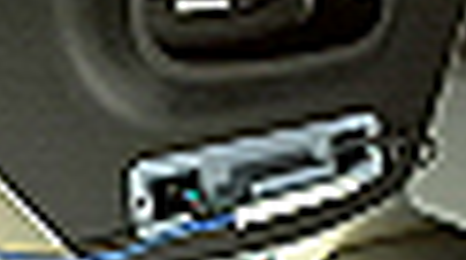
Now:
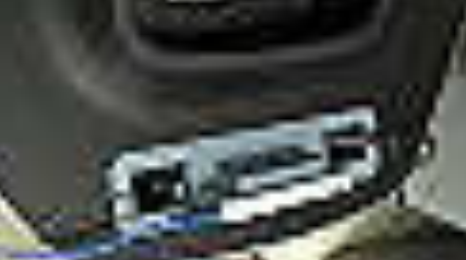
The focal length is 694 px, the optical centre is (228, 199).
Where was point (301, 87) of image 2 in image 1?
[307, 95]
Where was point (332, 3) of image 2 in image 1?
[332, 13]
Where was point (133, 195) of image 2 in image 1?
[151, 201]
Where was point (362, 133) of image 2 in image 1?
[365, 138]
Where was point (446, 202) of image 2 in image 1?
[444, 201]
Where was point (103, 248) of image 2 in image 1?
[124, 252]
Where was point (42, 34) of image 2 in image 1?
[64, 49]
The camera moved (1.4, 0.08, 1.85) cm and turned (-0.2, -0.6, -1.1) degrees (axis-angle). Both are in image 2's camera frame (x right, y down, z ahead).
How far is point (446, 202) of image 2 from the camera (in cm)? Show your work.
Same point in image 1: (444, 201)
Lens distortion: small
With the camera's turn undone = (444, 201) rotated by (0.2, 0.6, 1.1) degrees = (452, 203)
Parallax in x = 452 - 446 = 6 px, too small to triangulate
Estimated depth ~ 84.7 cm
